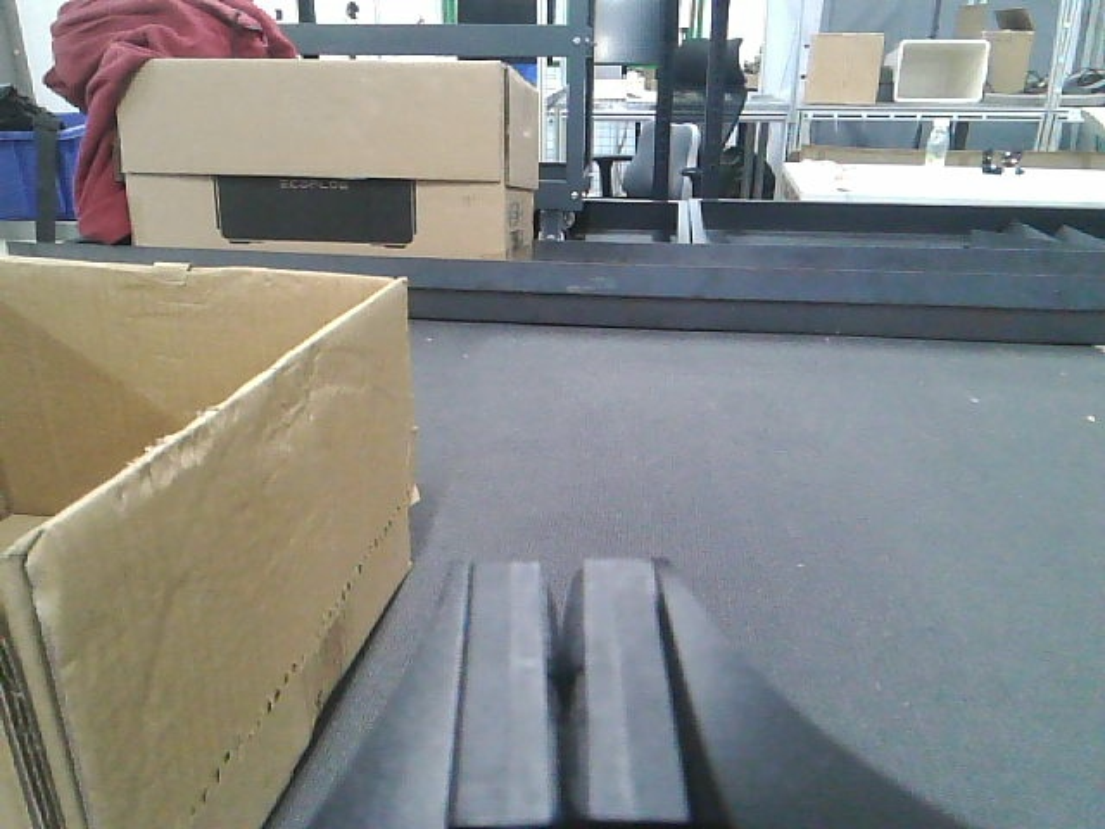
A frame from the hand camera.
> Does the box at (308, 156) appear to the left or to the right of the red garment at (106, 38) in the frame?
right
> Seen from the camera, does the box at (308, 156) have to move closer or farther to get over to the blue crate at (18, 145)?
farther
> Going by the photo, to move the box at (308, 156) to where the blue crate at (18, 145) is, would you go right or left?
left
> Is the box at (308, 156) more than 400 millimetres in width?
no
